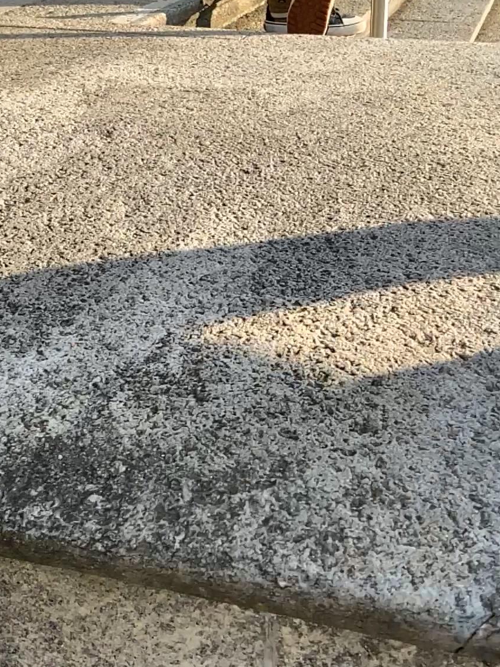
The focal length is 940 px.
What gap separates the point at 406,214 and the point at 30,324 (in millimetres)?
393

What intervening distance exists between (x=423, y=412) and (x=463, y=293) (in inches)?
7.1

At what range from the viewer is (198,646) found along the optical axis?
0.74 m

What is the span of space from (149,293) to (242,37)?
3.47ft

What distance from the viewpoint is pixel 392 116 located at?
1.22m

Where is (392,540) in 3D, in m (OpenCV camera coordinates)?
(0.08, 0.12, 0.54)

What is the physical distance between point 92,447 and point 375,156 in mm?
588

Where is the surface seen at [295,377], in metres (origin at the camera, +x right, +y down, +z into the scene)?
(0.03, 0.03, 0.68)

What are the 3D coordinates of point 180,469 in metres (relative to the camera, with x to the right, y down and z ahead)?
(-0.04, 0.09, 0.60)

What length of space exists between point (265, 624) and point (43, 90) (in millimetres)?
923

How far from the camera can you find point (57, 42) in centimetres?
169

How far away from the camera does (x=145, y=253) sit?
872mm

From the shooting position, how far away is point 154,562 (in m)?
0.55

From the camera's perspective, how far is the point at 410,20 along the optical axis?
348 cm

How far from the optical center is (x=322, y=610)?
1.74ft

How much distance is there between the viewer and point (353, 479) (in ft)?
1.93

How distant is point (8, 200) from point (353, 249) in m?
0.38

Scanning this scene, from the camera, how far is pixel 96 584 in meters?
0.74
